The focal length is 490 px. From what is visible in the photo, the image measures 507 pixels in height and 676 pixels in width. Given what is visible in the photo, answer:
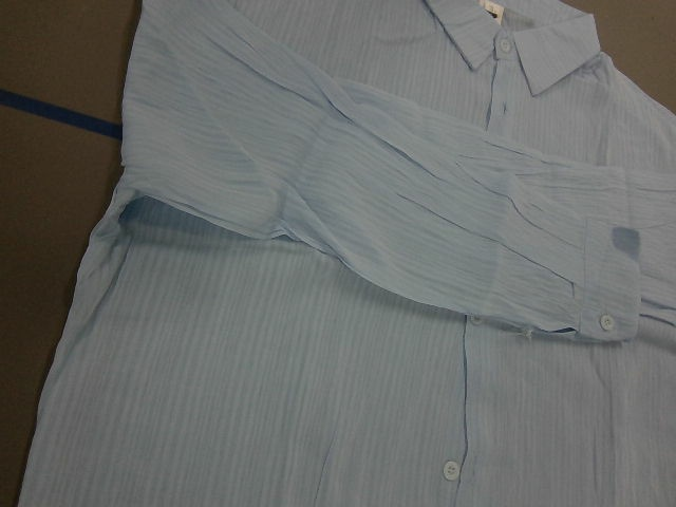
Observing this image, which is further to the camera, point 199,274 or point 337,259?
point 337,259

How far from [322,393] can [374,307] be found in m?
0.07

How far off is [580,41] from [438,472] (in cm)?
41.8

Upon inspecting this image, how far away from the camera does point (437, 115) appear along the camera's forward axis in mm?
407

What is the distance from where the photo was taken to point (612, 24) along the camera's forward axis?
1.689ft

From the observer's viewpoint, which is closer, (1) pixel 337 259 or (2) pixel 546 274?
(1) pixel 337 259

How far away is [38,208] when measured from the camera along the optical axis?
0.29 m

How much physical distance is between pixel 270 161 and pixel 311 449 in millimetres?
196

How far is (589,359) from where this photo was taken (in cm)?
39.6

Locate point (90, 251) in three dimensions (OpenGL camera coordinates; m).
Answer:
(-0.148, 0.003, -0.293)

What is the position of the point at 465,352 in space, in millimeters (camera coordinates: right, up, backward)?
(93, -70, -360)

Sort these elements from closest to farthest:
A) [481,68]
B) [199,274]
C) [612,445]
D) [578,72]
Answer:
1. [199,274]
2. [612,445]
3. [481,68]
4. [578,72]

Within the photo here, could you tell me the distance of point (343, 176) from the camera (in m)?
0.36

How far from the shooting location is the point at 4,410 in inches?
10.38

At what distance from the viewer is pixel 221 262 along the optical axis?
1.050 ft

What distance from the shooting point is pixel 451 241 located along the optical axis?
379 mm

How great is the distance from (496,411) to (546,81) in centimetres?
30.3

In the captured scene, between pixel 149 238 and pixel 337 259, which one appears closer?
pixel 149 238

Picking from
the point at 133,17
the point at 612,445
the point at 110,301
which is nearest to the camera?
the point at 110,301

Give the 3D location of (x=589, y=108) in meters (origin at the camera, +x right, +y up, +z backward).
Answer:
(0.240, 0.142, -0.468)

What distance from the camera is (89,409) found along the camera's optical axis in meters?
0.28

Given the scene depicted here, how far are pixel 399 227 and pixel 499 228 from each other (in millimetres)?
88

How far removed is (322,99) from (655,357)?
353 mm
